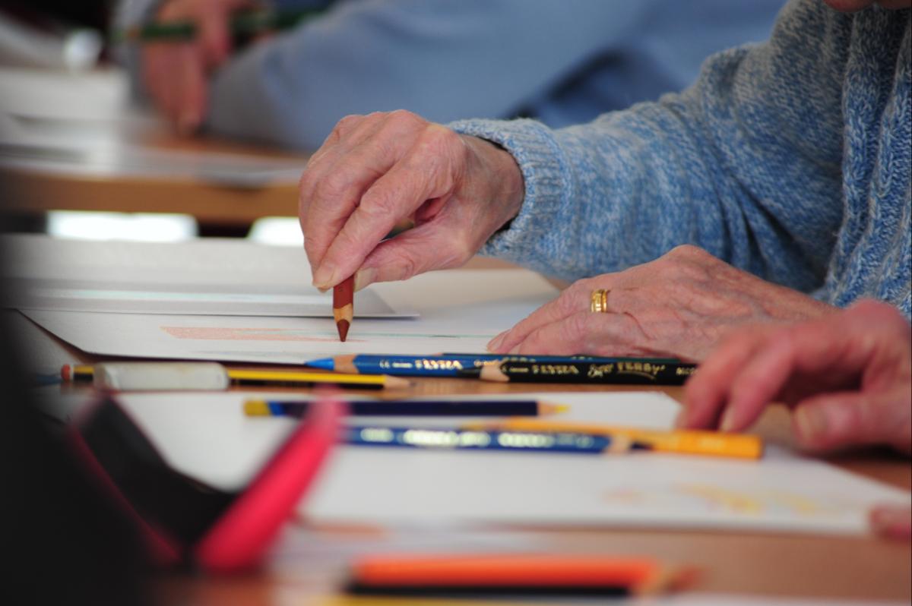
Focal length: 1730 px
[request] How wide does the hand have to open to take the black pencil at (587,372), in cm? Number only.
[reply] 0.9
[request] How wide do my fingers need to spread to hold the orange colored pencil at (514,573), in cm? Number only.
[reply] 1.1
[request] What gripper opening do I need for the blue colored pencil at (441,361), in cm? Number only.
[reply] 0.9
